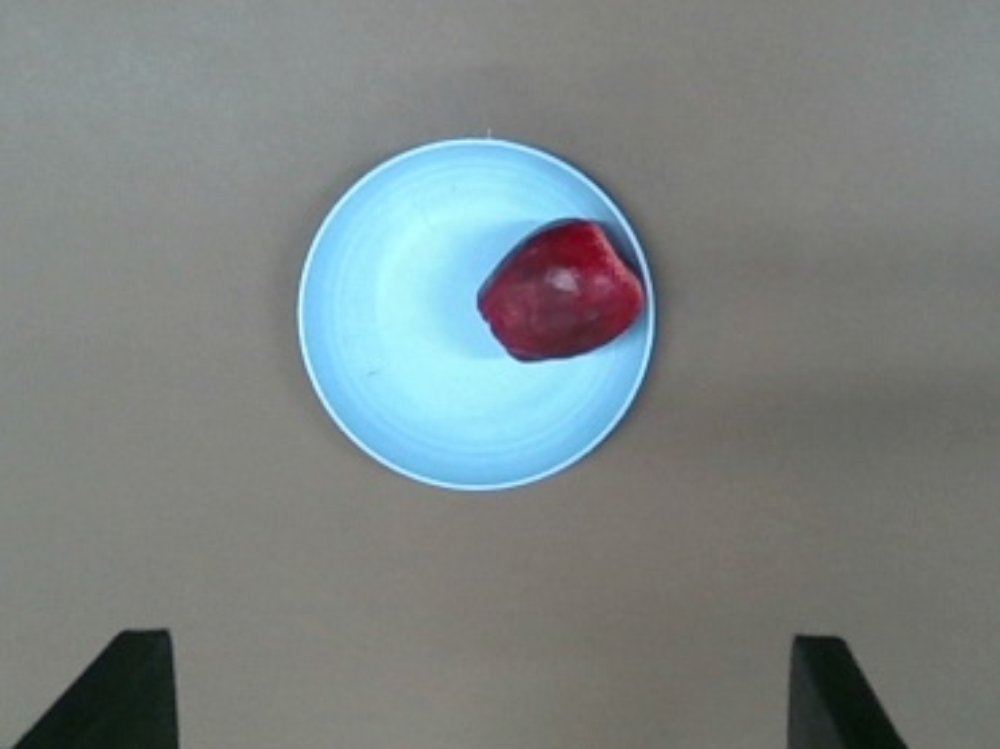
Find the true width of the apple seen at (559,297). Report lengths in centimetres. 7.6
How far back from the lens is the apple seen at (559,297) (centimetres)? 53.6
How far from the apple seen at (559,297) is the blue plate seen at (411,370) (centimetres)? 11.7
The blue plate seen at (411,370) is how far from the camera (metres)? 0.604
